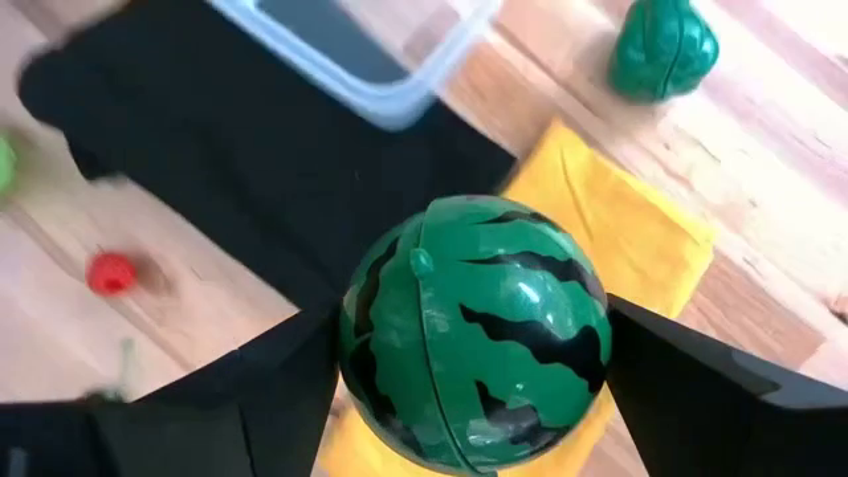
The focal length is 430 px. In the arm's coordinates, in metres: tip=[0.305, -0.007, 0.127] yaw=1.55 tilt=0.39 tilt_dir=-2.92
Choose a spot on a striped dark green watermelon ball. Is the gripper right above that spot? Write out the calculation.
Striped dark green watermelon ball: pixel (472, 347)
Going straight down, the gripper lands at: (474, 312)
Error right in the picture ~ 0.000 m
Error up in the picture ~ -0.002 m
Picture right, in the arm's axes = (cos(yaw), sin(yaw)) = (cos(1.55), sin(1.55)) = (0.021, 1.000)
Picture up, in the arm's axes = (-sin(yaw), cos(yaw)) = (-1.000, 0.021)
Move = error right * picture right + error up * picture up = 0.000 * (0.021, 1.000) + (-0.002) * (-1.000, 0.021) = (0.002, 0.000) m
Target = tip + move = (0.305, -0.007) + (0.002, 0.000) = (0.307, -0.007) m
Length of the move = sqrt(0.002**2 + 0.000**2) = 0.002 m
Lined up (within 0.02 m)? 0.002 < 0.02, so yes
